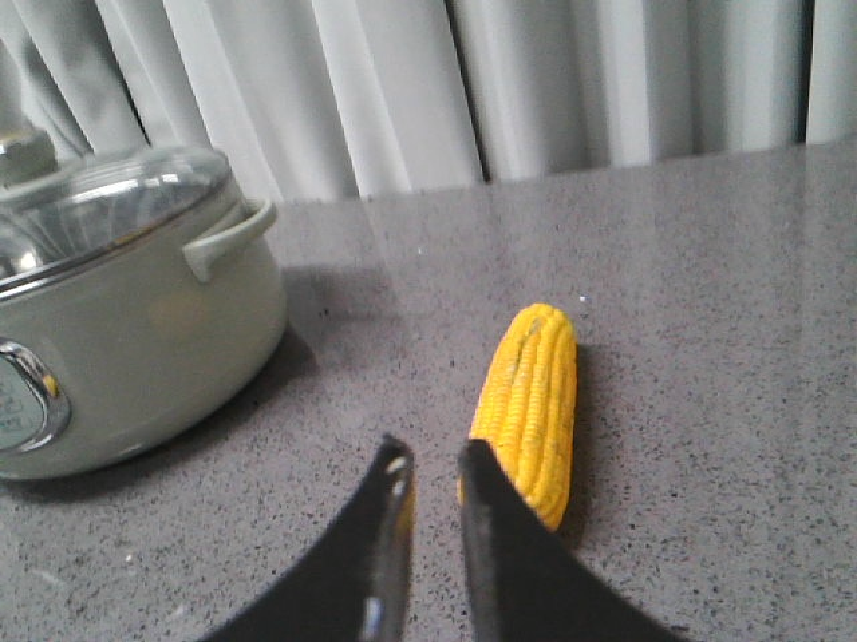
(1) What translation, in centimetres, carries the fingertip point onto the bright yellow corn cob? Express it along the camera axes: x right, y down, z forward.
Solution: (4.1, 1.7, 18.4)
